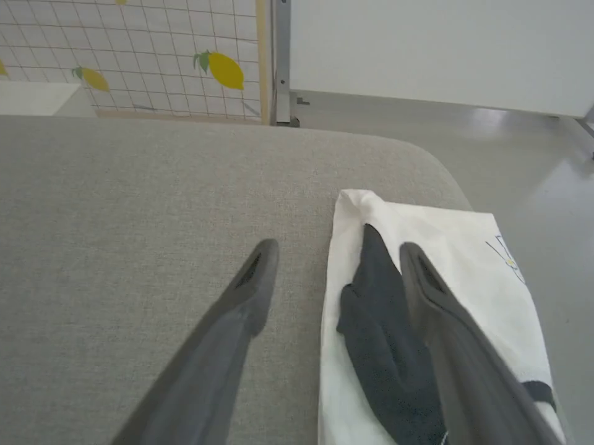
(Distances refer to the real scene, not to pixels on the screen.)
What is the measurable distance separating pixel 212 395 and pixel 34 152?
355 mm

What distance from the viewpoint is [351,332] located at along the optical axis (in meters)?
0.168

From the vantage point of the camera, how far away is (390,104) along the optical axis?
1132mm

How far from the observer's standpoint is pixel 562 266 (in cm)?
67.7

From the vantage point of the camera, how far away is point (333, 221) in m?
0.269

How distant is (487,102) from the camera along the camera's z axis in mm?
985

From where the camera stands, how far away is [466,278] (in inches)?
8.49

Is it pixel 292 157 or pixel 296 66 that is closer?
pixel 292 157

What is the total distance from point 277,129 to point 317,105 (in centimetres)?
78.4

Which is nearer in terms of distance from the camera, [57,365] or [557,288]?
[57,365]

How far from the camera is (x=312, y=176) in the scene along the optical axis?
31.6 centimetres

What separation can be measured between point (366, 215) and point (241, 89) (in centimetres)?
71.3

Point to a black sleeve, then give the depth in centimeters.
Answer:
[384, 334], 16.7 centimeters

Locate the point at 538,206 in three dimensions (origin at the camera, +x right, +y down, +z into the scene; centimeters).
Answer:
(70.1, -4.8, 81.1)

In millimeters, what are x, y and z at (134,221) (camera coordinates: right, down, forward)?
(-130, -1, 257)

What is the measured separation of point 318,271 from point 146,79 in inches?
31.72

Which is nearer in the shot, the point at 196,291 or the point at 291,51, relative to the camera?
the point at 196,291

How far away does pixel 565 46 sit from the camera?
825mm
